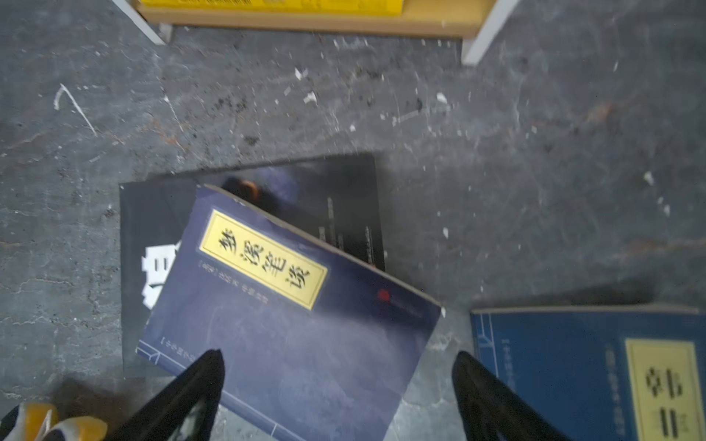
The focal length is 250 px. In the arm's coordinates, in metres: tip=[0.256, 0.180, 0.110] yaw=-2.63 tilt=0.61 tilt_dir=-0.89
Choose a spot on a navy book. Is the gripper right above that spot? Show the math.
Navy book: pixel (291, 324)
Spot straight below the gripper: (347, 315)
Error right in the picture ≈ -0.040 m
Error up in the picture ≈ -0.007 m
Picture right, in the arm's axes = (cos(yaw), sin(yaw)) = (cos(-2.63), sin(-2.63)) = (-0.872, -0.490)
Picture up, in the arm's axes = (-sin(yaw), cos(yaw)) = (0.490, -0.872)
Move = error right × picture right + error up × picture up = -0.040 × (-0.872, -0.490) + (-0.007) × (0.490, -0.872) = (0.031, 0.026) m
Goal = tip + move = (0.256, 0.180) + (0.031, 0.026) = (0.287, 0.206) m
Length of the move = √(0.031² + 0.026²) = 0.040 m
Lined up (within 0.02 m)? 0.040 ≥ 0.02, so no
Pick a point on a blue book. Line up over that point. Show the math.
Blue book: pixel (553, 363)
Spot straight below the gripper: (347, 315)
Error right in the picture ≈ 0.139 m
Error up in the picture ≈ -0.029 m
Picture right, in the arm's axes = (cos(yaw), sin(yaw)) = (cos(-2.63), sin(-2.63)) = (-0.872, -0.490)
Picture up, in the arm's axes = (-sin(yaw), cos(yaw)) = (0.490, -0.872)
Move = error right × picture right + error up × picture up = 0.139 × (-0.872, -0.490) + (-0.029) × (0.490, -0.872) = (-0.135, -0.043) m
Goal = tip + move = (0.256, 0.180) + (-0.135, -0.043) = (0.121, 0.137) m
Length of the move = √((-0.135)² + (-0.043)²) = 0.142 m
Already lined up (within 0.02 m)? 0.142 ≥ 0.02, so no
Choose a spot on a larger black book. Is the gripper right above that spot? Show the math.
Larger black book: pixel (153, 213)
Spot straight below the gripper: (347, 315)
Error right in the picture ≈ -0.158 m
Error up in the picture ≈ 0.070 m
Picture right, in the arm's axes = (cos(yaw), sin(yaw)) = (cos(-2.63), sin(-2.63)) = (-0.872, -0.490)
Picture up, in the arm's axes = (-sin(yaw), cos(yaw)) = (0.490, -0.872)
Move = error right × picture right + error up × picture up = -0.158 × (-0.872, -0.490) + 0.070 × (0.490, -0.872) = (0.172, 0.016) m
Goal = tip + move = (0.256, 0.180) + (0.172, 0.016) = (0.428, 0.196) m
Length of the move = √(0.172² + 0.016²) = 0.173 m
Lined up (within 0.02 m)? 0.173 ≥ 0.02, so no
